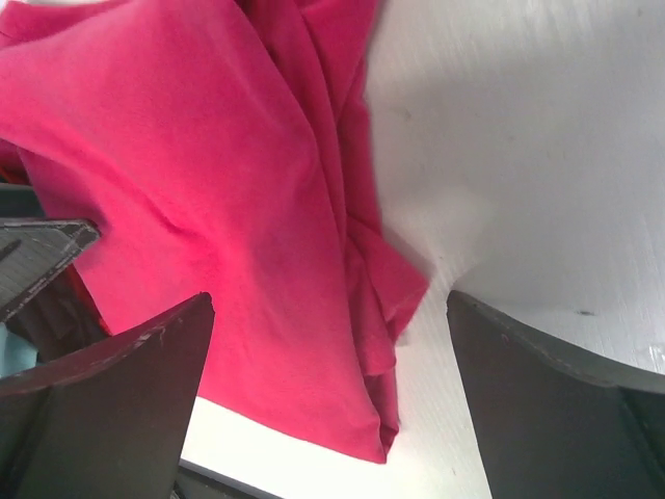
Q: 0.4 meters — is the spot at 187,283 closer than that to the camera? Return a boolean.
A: true
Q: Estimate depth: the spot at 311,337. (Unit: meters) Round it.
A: 0.17 meters
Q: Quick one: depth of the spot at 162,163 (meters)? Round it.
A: 0.15 meters
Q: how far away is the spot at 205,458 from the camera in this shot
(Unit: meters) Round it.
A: 0.42 meters
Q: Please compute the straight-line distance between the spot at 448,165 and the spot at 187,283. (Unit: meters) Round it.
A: 0.14 meters
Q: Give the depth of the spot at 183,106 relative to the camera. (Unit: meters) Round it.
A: 0.14 meters
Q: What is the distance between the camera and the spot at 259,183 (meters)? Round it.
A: 0.14 meters
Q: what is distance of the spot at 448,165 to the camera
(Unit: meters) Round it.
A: 0.13 meters
